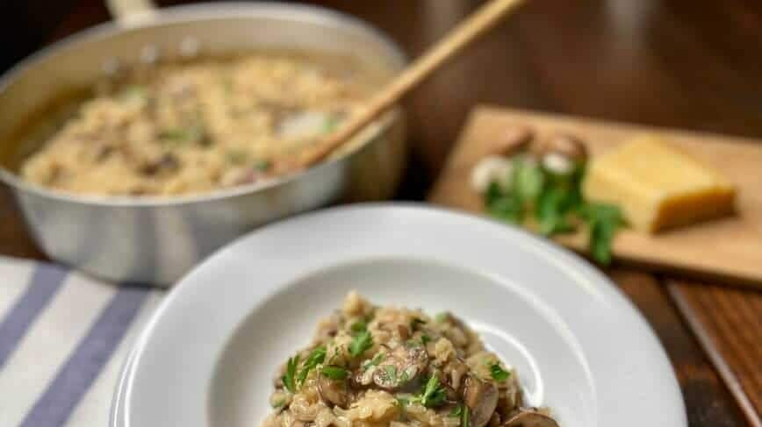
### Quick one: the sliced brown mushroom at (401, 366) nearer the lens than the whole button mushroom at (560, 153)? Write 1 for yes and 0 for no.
1

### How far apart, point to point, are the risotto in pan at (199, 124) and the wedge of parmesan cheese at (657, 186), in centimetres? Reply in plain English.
A straight line from the risotto in pan at (199, 124) to the wedge of parmesan cheese at (657, 186) would be 32.3 cm long.

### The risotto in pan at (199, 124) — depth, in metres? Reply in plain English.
The risotto in pan at (199, 124) has a depth from the camera of 0.835 m.

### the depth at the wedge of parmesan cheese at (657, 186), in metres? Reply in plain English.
The wedge of parmesan cheese at (657, 186) lies at roughly 0.736 m from the camera.

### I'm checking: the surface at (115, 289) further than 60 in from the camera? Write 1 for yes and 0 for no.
0

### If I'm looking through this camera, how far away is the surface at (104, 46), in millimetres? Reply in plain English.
The camera sees the surface at (104, 46) at a depth of 892 mm.

